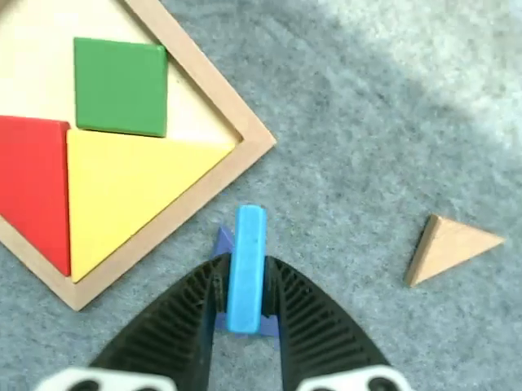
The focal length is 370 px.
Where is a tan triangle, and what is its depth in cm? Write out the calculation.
Pixel: (447, 246)
Edges: (432, 214), (457, 265)
Apparent size = sqrt((457 - 432)^2 + (265 - 214)^2) = 57 px
Physical size ≈ 2.5 cm
Distance = focal length * physical size / apparent size = 370 * 2.5 / 57 = 16.2 cm
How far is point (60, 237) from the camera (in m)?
0.159
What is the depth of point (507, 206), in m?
0.171
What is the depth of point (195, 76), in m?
0.148
